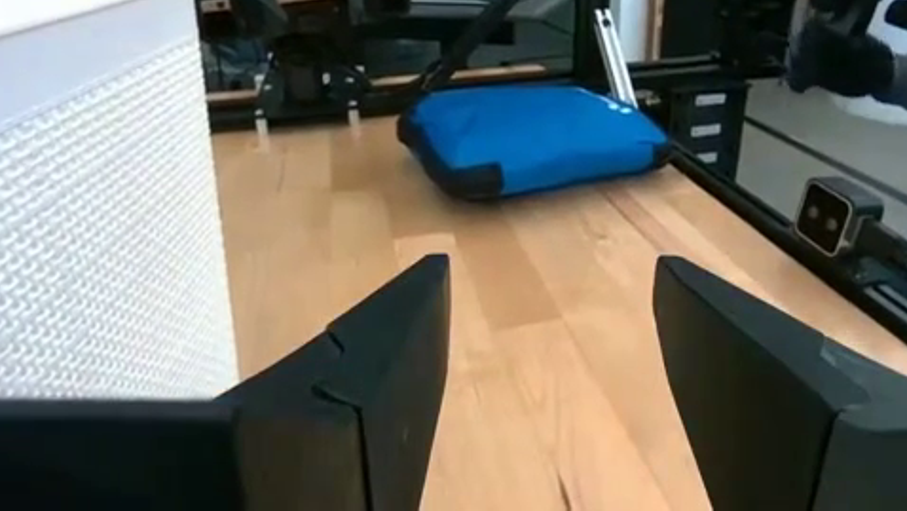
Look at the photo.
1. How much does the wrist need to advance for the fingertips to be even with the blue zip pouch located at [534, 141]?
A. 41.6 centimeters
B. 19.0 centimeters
A. 41.6 centimeters
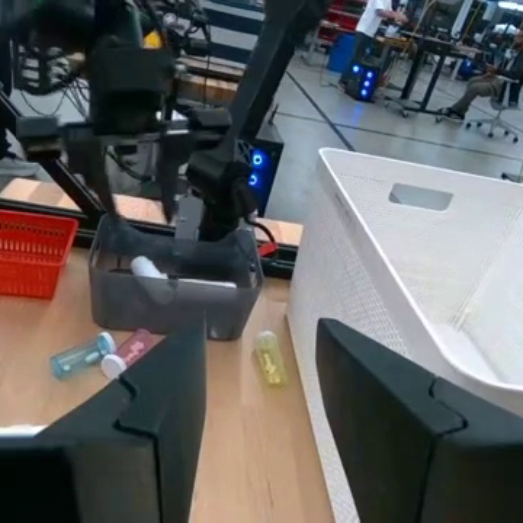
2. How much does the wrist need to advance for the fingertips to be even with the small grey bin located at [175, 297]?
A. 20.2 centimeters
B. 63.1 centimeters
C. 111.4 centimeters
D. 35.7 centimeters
D. 35.7 centimeters
